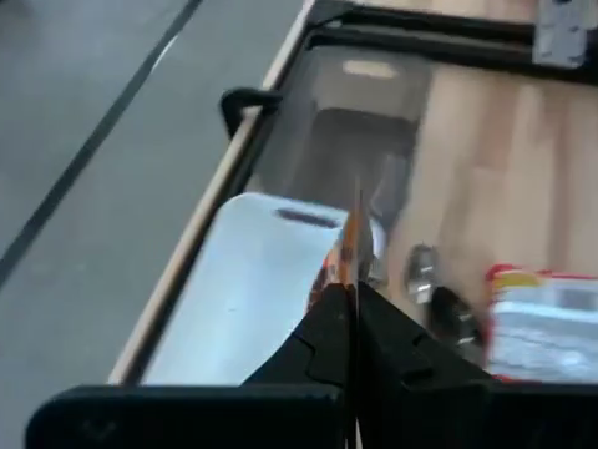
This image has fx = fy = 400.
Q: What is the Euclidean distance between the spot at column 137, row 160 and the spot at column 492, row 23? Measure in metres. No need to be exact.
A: Around 1.46 m.
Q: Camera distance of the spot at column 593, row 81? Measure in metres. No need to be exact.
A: Around 0.47 m.
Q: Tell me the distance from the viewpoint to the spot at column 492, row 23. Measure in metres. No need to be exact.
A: Around 0.52 m.
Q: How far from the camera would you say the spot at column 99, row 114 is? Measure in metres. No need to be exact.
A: Around 1.81 m.
